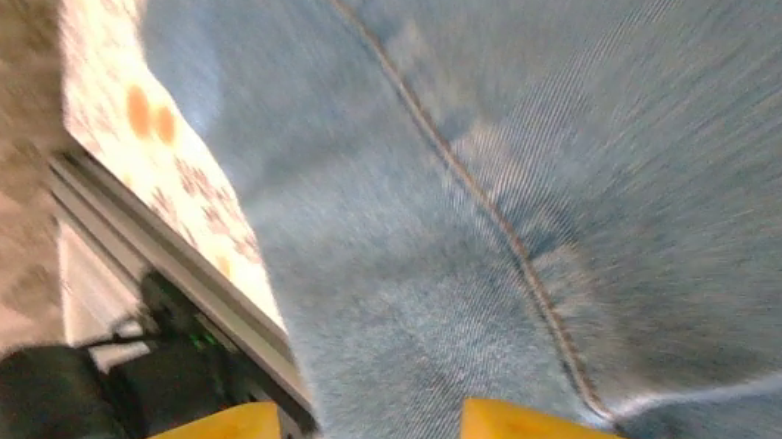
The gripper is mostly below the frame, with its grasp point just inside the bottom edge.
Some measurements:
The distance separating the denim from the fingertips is 10 centimetres.
